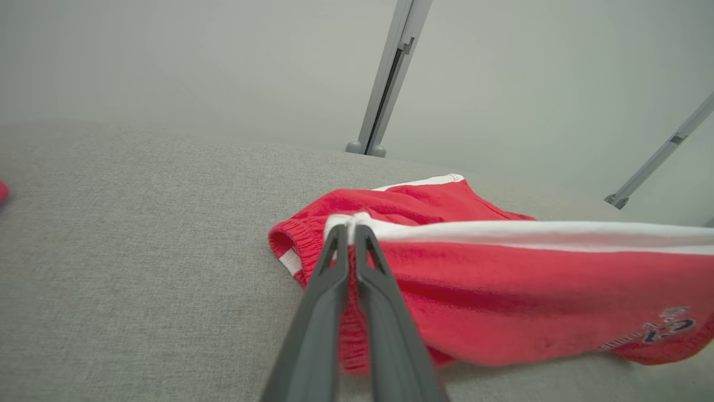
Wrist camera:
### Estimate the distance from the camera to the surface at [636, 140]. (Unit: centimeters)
85.7 cm

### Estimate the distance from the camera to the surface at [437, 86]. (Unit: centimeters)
67.6 cm

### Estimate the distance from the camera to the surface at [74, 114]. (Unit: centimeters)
58.9 cm

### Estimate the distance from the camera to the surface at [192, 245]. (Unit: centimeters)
21.2 cm

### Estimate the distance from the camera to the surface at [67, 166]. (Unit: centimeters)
25.0 cm

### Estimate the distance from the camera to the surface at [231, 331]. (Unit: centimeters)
17.2 cm

